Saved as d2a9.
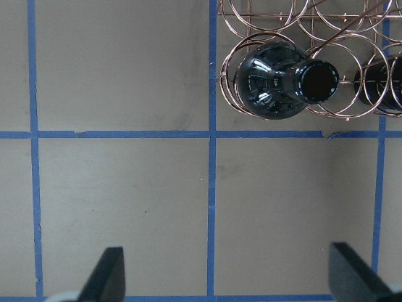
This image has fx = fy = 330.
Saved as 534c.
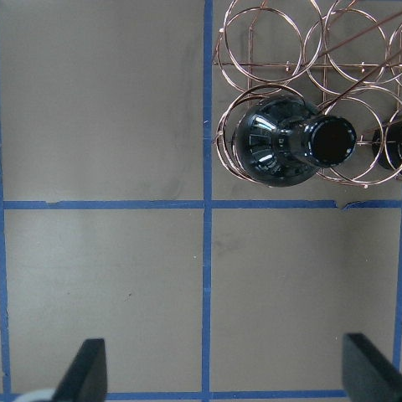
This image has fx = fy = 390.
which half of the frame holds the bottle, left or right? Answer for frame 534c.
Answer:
right
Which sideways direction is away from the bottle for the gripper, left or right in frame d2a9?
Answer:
left
